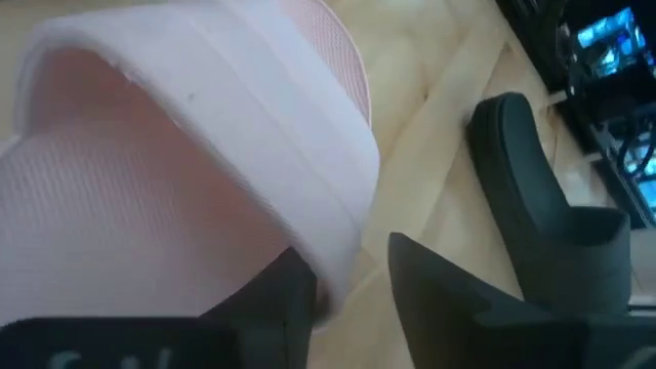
depth reading for the wide strap seen at (x=306, y=221) ... 9.0 cm
Image up/down needed from the gripper axis for the wide strap seen at (x=306, y=221) ... Up
the wide strap seen at (x=306, y=221) horizontal offset from tool tip ... Left by 1.5 cm
